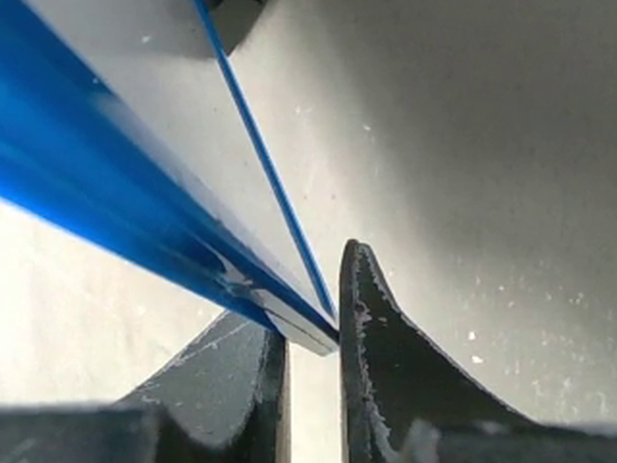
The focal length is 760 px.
farther from camera (the spot at pixel (54, 251) vs the spot at pixel (400, 99)) ... spot at pixel (54, 251)
farther one between the spot at pixel (535, 51) and the spot at pixel (234, 272) ... spot at pixel (535, 51)
the spot at pixel (492, 20) depth from viewpoint (millimeters) ... 139
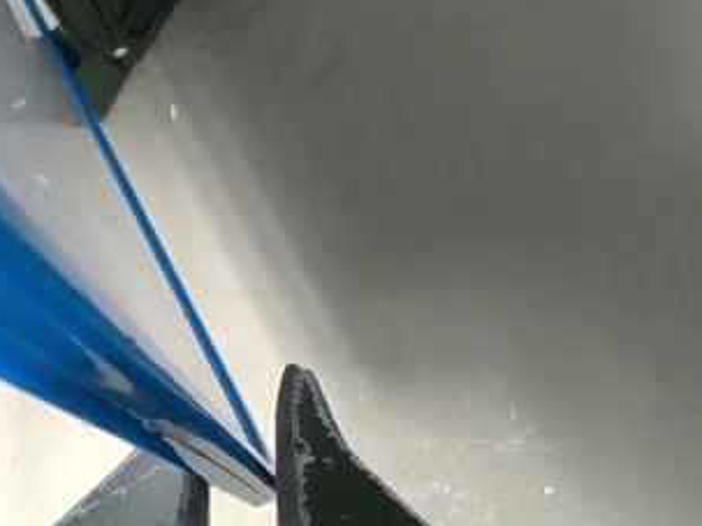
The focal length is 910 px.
farther from camera (the spot at pixel (260, 133) vs the spot at pixel (154, 179)) ... spot at pixel (154, 179)
farther one between the spot at pixel (689, 10) and the spot at pixel (390, 325) ... spot at pixel (390, 325)
the spot at pixel (300, 117) depth from viewpoint (millimeters) ... 166
